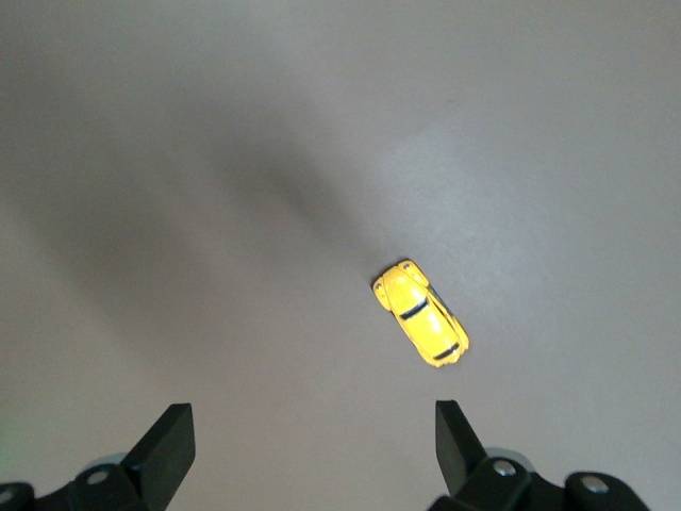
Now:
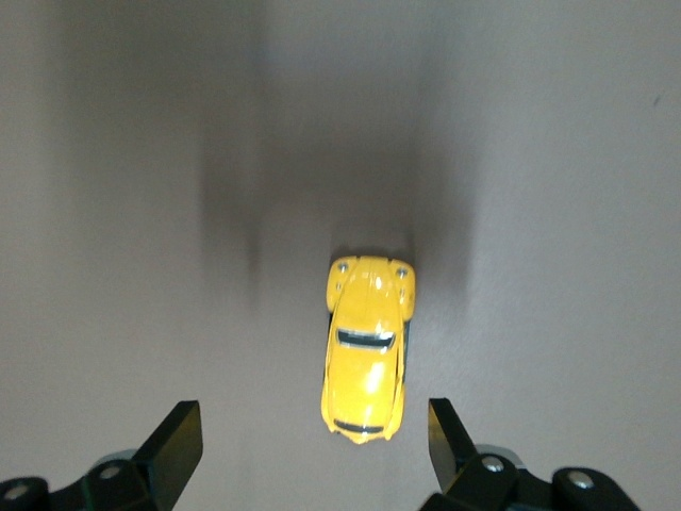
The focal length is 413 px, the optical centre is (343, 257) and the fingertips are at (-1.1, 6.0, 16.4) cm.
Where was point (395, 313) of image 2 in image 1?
[417, 286]
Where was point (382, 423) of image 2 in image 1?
[455, 340]
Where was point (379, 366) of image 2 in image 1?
[431, 316]
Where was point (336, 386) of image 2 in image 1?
[421, 341]
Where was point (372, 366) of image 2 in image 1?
[428, 318]
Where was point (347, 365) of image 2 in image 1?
[417, 327]
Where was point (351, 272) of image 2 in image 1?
[384, 284]
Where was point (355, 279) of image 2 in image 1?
[388, 286]
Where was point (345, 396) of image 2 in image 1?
[428, 342]
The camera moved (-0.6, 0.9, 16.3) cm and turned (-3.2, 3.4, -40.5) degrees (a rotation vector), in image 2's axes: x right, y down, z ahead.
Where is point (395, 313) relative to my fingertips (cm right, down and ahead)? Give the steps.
Same point in image 1: (417, 286)
Lens distortion: small
Without the rotation = (417, 286) rotated by (3.2, -3.4, 40.5) degrees = (365, 297)
Parallax in x = 365 − 395 = -30 px
Pixels from centre = 365 − 343 = 22 px
Depth = (focal length × move right − pixels from centre × move ahead) / parallax = (413 × (-0.6) − 22 × 16.3) / (-30) = (-247.8 − 358.6) / (-30) = -606.4 / (-30) = 20.2 cm
Right of the camera = (x − centre x) × depth / focal length = (395 − 343) × 20.2 / 413 = 2.5 cm
Down from the camera = (y − centre y) × depth / focal length = (313 − 257) × 20.2 / 413 = 2.7 cm
From the fingertips = (right, down, depth) − fingertips = (2.5, 2.7, 20.2) − (-1.1, 6.0, 16.4) = (3.6, -3.3, 3.8) cm
If I closed now, would that point be between the fingertips? no
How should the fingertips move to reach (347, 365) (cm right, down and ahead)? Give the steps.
Same point in image 1: (417, 327)
Lens distortion: small
Without the rotation = (417, 327) rotated by (3.2, -3.4, 40.5) degrees = (339, 327)
Parallax in y = 327 − 365 = -38 px
Pixels from centre = 327 − 257 = 70 px
Depth = (focal length × move down − pixels from centre × move ahead) / parallax = (413 × 0.9 − 70 × 16.3) / (-38) = (371.7 − 1141) / (-38) = -769.3 / (-38) = 20.2 cm
Right of the camera = (x − centre x) × depth / focal length = (347 − 343) × 20.2 / 413 = 0.2 cm
Down from the camera = (y − centre y) × depth / focal length = (365 − 257) × 20.2 / 413 = 5.3 cm
From the fingertips = (right, down, depth) − fingertips = (0.2, 5.3, 20.2) − (-1.1, 6.0, 16.4) = (1.3, -0.7, 3.8) cm
If I closed now, would that point be between the fingertips? no
